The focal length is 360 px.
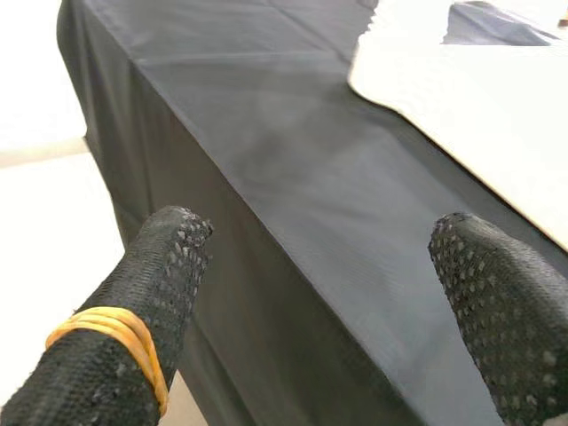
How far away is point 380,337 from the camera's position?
14.9 centimetres

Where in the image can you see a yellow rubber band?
[110, 333]

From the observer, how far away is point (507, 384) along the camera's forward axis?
68mm

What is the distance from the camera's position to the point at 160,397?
6.3 centimetres

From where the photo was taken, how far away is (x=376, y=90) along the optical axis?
0.276 metres

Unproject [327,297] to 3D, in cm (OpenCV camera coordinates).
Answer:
(1.9, 4.2, 16.1)

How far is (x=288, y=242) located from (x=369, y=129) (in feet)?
0.423

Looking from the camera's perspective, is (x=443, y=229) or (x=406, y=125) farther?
(x=406, y=125)

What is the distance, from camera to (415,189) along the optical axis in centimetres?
22.6

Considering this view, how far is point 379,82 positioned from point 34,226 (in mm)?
934

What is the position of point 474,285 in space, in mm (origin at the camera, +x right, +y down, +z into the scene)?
(41, 18, 78)

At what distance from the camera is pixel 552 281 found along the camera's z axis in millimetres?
66

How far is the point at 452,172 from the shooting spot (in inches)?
9.78

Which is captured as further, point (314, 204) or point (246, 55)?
point (246, 55)

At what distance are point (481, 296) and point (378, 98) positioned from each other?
23.4 centimetres

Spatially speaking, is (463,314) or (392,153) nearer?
(463,314)

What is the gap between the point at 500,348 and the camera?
0.226ft

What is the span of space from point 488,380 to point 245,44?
0.313m
